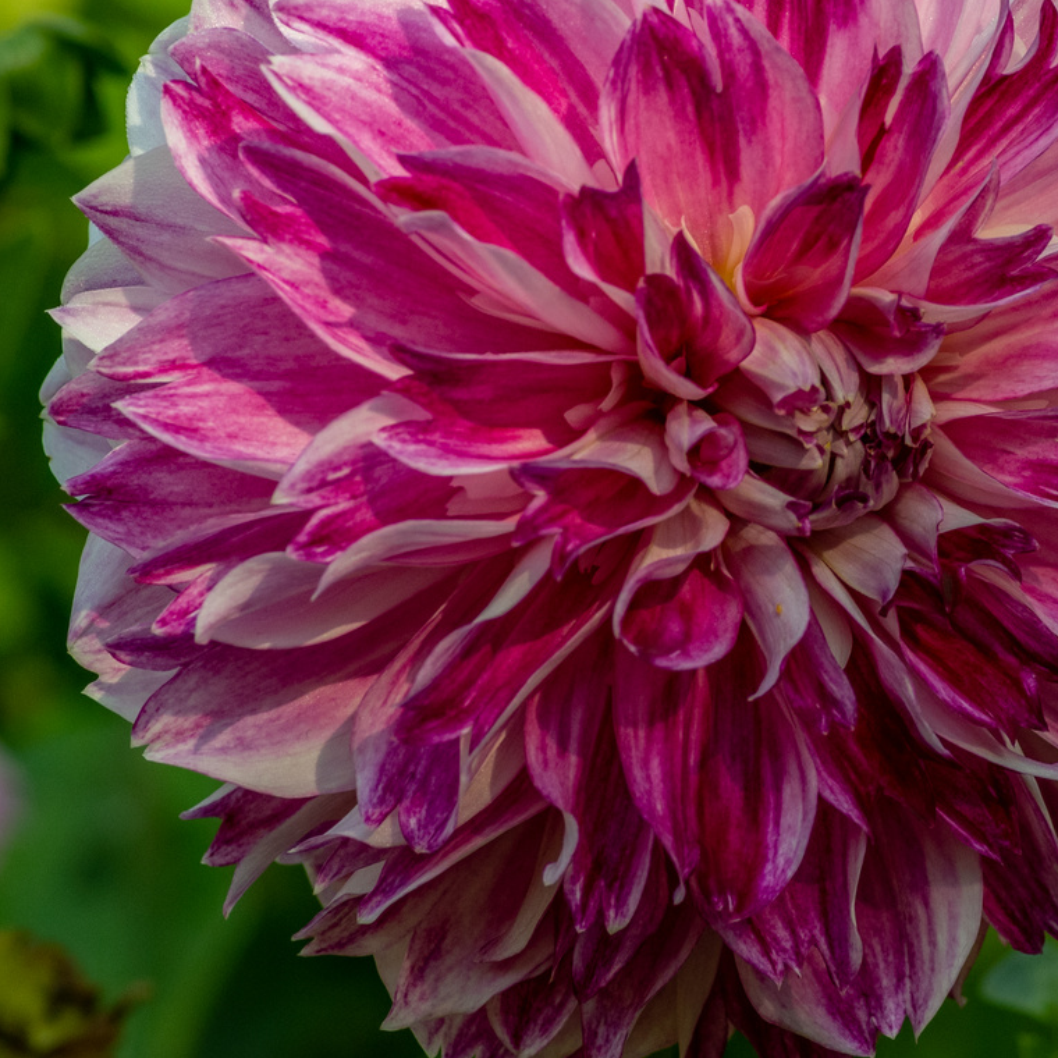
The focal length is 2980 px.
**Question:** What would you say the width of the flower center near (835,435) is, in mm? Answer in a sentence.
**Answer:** A gripper closing on the flower center near (835,435) needs an opening of about 21 millimetres.

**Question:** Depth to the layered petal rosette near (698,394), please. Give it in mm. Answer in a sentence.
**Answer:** The layered petal rosette near (698,394) appears at a camera distance of 300 millimetres.

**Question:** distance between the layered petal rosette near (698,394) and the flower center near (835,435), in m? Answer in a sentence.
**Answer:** The straight-line distance between the layered petal rosette near (698,394) and the flower center near (835,435) is 0.016 metres.

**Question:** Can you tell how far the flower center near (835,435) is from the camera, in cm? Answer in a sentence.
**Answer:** The flower center near (835,435) has a depth from the camera of 29.4 centimetres.

